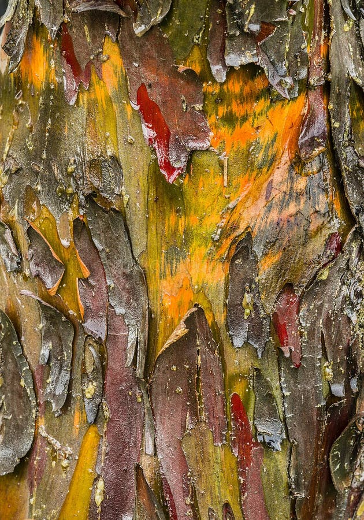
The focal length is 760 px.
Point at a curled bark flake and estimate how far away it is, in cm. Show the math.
Position in the image: (121, 278)
Opposite edges: (90, 199), (142, 377)
Size in pixels = √((142 − 90)² + (377 − 199)²) = 185 px
Physical size ≈ 8.3 cm
Depth = focal length × physical size ÷ size in pixels = 760 × 8.3 ÷ 185 = 34.1 cm
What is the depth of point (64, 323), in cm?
34.6
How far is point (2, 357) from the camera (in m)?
0.36
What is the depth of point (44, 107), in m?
0.35
